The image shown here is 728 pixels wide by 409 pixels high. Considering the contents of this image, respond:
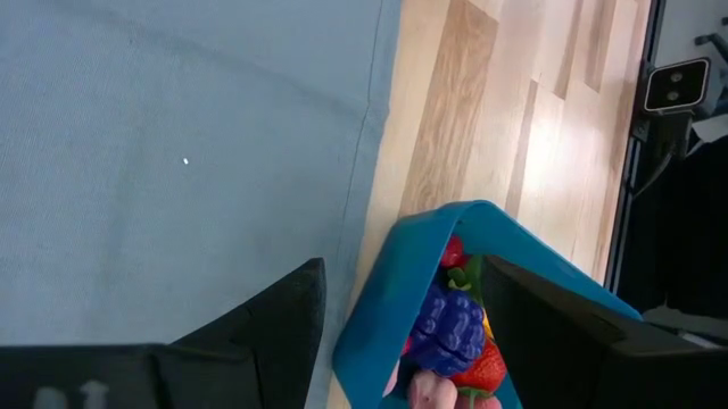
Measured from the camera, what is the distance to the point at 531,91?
0.965 feet

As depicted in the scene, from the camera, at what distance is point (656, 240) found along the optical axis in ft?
1.243

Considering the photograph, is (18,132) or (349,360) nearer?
(18,132)

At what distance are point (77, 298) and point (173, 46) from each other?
4.86 inches

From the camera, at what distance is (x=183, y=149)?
0.179 m

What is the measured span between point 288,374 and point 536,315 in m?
0.052

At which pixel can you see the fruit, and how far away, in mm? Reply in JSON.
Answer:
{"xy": [452, 330], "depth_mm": 206}

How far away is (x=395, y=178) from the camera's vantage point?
0.772ft

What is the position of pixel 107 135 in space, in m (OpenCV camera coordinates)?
(-0.117, -0.033, 0.164)

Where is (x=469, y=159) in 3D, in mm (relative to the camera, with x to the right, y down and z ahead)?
(73, -35, 264)

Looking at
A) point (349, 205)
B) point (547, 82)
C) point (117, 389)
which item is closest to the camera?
point (117, 389)

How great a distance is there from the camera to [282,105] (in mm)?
201

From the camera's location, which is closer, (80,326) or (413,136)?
(80,326)

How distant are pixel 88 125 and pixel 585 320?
0.645 feet

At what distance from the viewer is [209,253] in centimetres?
18.4

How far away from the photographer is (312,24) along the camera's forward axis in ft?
0.684

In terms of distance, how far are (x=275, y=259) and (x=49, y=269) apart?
0.097 meters

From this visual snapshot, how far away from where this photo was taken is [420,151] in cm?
24.4
